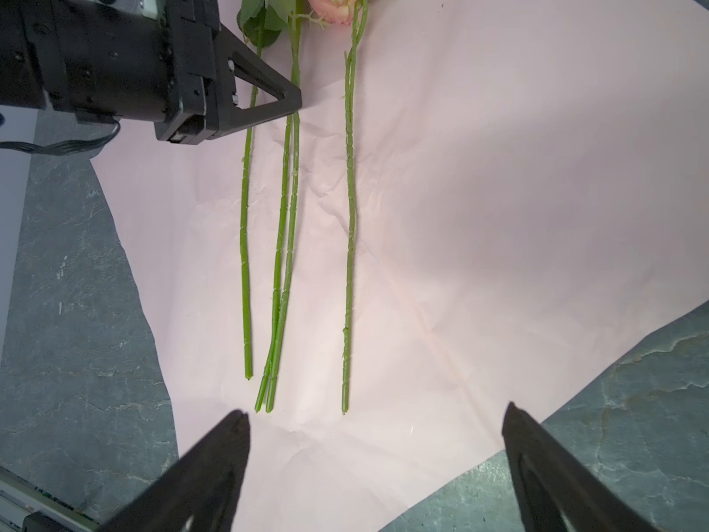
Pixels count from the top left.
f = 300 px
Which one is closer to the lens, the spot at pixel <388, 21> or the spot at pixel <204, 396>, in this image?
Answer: The spot at pixel <388, 21>.
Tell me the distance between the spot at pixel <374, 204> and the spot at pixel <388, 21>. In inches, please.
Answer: 6.2 in.
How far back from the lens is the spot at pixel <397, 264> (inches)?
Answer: 9.4 in.
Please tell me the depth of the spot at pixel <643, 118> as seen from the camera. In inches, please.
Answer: 6.9 in.
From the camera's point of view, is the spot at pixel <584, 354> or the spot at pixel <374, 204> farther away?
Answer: The spot at pixel <374, 204>.
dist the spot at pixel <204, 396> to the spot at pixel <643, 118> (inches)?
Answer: 16.8 in.
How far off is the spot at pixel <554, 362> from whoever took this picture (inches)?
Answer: 7.4 in.
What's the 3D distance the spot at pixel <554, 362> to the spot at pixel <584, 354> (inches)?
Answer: 0.7 in.
